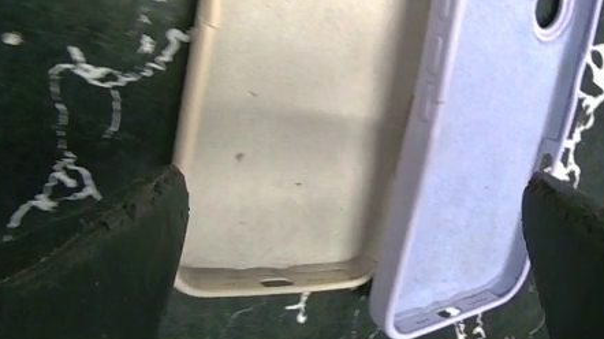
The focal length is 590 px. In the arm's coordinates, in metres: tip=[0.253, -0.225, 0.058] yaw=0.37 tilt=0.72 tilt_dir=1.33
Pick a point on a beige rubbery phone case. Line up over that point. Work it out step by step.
Beige rubbery phone case: pixel (313, 53)
Spot straight below the gripper: (296, 136)
Error right in the picture ≈ 0.006 m
Error up in the picture ≈ 0.026 m
Picture right, in the arm's axes = (cos(yaw), sin(yaw)) = (cos(0.37), sin(0.37)) = (0.932, 0.362)
Picture up, in the arm's axes = (-sin(yaw), cos(yaw)) = (-0.362, 0.932)
Move = error right * picture right + error up * picture up = 0.006 * (0.932, 0.362) + 0.026 * (-0.362, 0.932) = (-0.004, 0.026) m
Target = tip + move = (0.253, -0.225) + (-0.004, 0.026) = (0.249, -0.199) m
Distance to move = sqrt((-0.004)^2 + 0.026^2) = 0.026 m
Lined up before moving (within 0.02 m)? 0.026 >= 0.02, so no
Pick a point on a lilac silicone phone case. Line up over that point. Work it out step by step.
Lilac silicone phone case: pixel (491, 108)
Spot straight below the gripper: (296, 136)
Error right in the picture ≈ 0.069 m
Error up in the picture ≈ 0.002 m
Picture right, in the arm's axes = (cos(yaw), sin(yaw)) = (cos(0.37), sin(0.37)) = (0.932, 0.362)
Picture up, in the arm's axes = (-sin(yaw), cos(yaw)) = (-0.362, 0.932)
Move = error right * picture right + error up * picture up = 0.069 * (0.932, 0.362) + 0.002 * (-0.362, 0.932) = (0.064, 0.027) m
Target = tip + move = (0.253, -0.225) + (0.064, 0.027) = (0.317, -0.198) m
Distance to move = sqrt(0.064^2 + 0.027^2) = 0.069 m
Lined up before moving (within 0.02 m)? 0.069 >= 0.02, so no
